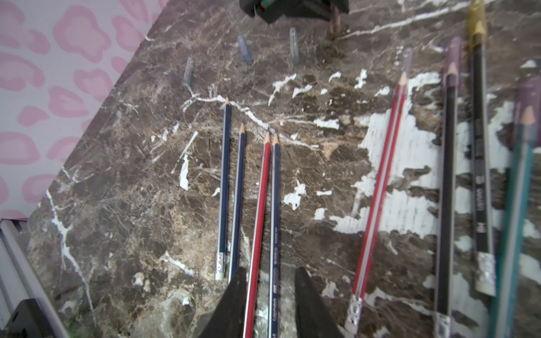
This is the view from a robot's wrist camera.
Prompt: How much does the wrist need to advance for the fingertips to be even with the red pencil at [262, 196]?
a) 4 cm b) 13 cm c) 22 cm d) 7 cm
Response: d

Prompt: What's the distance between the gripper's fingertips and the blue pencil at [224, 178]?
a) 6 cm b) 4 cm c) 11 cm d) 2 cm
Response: c

